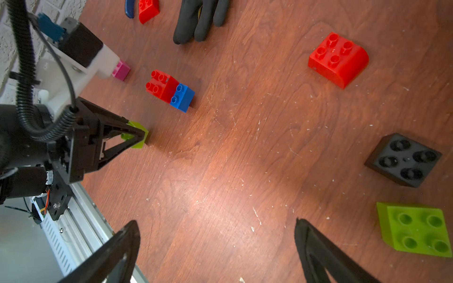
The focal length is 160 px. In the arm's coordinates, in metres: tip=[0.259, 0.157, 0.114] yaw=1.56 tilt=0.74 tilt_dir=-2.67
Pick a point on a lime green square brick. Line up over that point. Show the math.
Lime green square brick: at (401, 229)
Spot straight below the gripper: (253, 199)
Gap right in the picture ≈ 0.121 m
Gap up in the picture ≈ -0.010 m
Picture right, in the arm's axes = (cos(yaw), sin(yaw)) = (cos(1.56), sin(1.56)) = (0.011, 1.000)
Picture up, in the arm's axes = (-sin(yaw), cos(yaw)) = (-1.000, 0.011)
Move = gap right · picture right + gap up · picture up = 0.121 · (0.011, 1.000) + (-0.010) · (-1.000, 0.011) = (0.011, 0.121) m
Target = tip + move = (0.259, 0.157) + (0.011, 0.121) = (0.270, 0.278) m
Distance to move = √(0.011² + 0.121²) = 0.121 m
Already lined up (within 0.02 m)? 0.121 ≥ 0.02, so no
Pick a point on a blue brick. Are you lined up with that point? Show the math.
Blue brick: at (181, 99)
Spot straight below the gripper: (253, 199)
Gap right in the picture ≈ -0.084 m
Gap up in the picture ≈ 0.118 m
Picture right, in the arm's axes = (cos(yaw), sin(yaw)) = (cos(1.56), sin(1.56)) = (0.011, 1.000)
Picture up, in the arm's axes = (-sin(yaw), cos(yaw)) = (-1.000, 0.011)
Move = gap right · picture right + gap up · picture up = -0.084 · (0.011, 1.000) + 0.118 · (-1.000, 0.011) = (-0.119, -0.083) m
Target = tip + move = (0.259, 0.157) + (-0.119, -0.083) = (0.140, 0.074) m
Distance to move = √((-0.119)² + (-0.083)²) = 0.145 m
Lined up (within 0.02 m)? 0.145 ≥ 0.02, so no
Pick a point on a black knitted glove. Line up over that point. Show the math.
Black knitted glove: at (192, 27)
Spot straight below the gripper: (253, 199)
Gap right in the picture ≈ -0.086 m
Gap up in the picture ≈ 0.241 m
Picture right, in the arm's axes = (cos(yaw), sin(yaw)) = (cos(1.56), sin(1.56)) = (0.011, 1.000)
Picture up, in the arm's axes = (-sin(yaw), cos(yaw)) = (-1.000, 0.011)
Move = gap right · picture right + gap up · picture up = -0.086 · (0.011, 1.000) + 0.241 · (-1.000, 0.011) = (-0.242, -0.083) m
Target = tip + move = (0.259, 0.157) + (-0.242, -0.083) = (0.017, 0.074) m
Distance to move = √((-0.242)² + (-0.083)²) = 0.256 m
Already lined up (within 0.02 m)? 0.256 ≥ 0.02, so no
